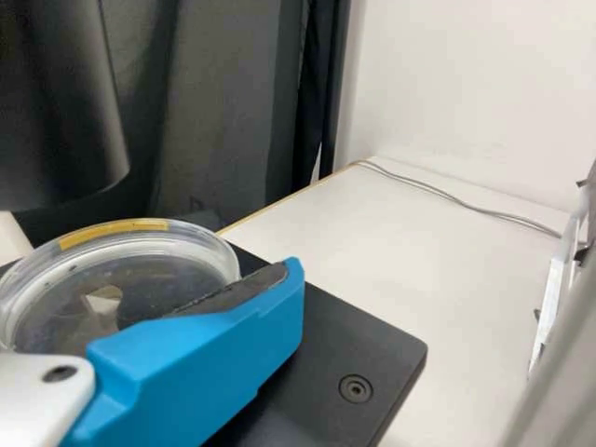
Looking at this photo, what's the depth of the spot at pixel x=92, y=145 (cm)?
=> It's 10.5cm away.
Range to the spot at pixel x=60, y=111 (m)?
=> About 0.096m from the camera.
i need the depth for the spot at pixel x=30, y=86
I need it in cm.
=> About 9.0cm from the camera.
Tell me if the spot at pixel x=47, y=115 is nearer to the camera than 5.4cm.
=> Nope.
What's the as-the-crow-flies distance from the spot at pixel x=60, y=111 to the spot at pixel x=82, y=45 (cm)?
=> The distance is about 1.6cm.
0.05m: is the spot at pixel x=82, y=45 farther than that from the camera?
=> Yep.
